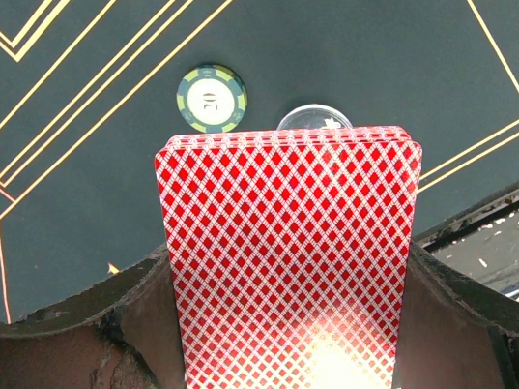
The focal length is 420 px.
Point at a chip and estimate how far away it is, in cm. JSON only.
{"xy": [213, 99], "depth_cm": 24.1}
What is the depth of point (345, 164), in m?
0.100
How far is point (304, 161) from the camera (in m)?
0.099
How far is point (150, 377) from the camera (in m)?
0.084
